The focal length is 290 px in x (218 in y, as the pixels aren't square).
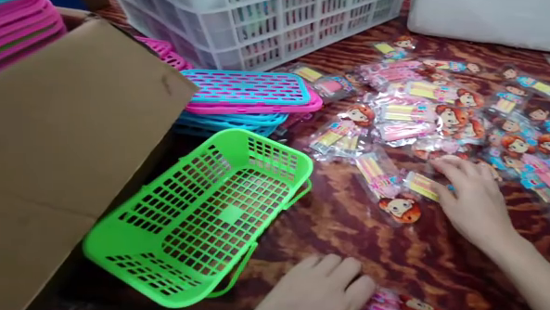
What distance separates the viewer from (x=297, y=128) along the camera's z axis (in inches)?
19.51

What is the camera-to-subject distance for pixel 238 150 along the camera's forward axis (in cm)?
43.1

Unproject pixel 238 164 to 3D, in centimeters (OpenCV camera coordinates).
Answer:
(-5.0, 1.5, 46.2)

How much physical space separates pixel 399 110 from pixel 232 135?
28.4cm

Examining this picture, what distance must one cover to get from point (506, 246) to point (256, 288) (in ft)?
0.91

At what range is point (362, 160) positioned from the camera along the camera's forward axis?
450 millimetres

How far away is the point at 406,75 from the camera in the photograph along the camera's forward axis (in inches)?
20.05

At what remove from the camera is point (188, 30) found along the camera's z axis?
0.47 m

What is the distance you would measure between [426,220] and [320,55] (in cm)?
48.8

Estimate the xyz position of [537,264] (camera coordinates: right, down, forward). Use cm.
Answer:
(25.0, 14.2, 26.3)

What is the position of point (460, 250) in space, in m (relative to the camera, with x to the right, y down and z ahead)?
(0.240, 0.164, 0.373)

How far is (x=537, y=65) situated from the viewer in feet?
1.79

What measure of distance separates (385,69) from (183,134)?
40.3 centimetres

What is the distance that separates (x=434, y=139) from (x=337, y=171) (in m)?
0.17

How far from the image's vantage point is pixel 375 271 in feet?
1.23

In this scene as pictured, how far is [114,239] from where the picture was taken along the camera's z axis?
0.36 meters

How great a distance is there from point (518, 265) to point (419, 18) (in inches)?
26.18

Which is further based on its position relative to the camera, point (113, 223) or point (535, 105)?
point (535, 105)

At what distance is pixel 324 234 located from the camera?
405 millimetres
